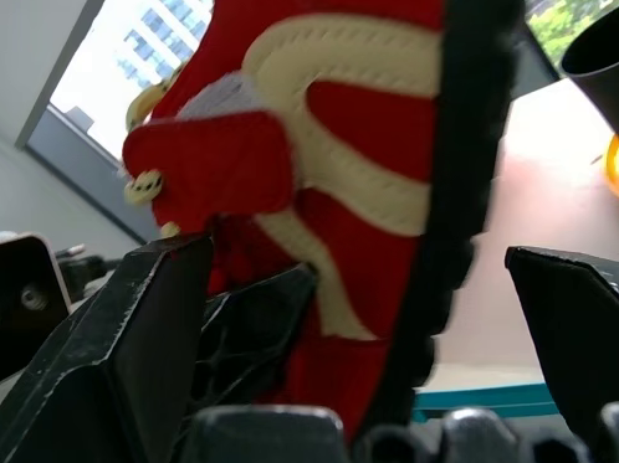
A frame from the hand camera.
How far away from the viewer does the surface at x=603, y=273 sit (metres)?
around 0.074 metres
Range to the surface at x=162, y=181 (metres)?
around 0.134 metres
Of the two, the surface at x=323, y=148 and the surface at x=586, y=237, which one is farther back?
the surface at x=586, y=237
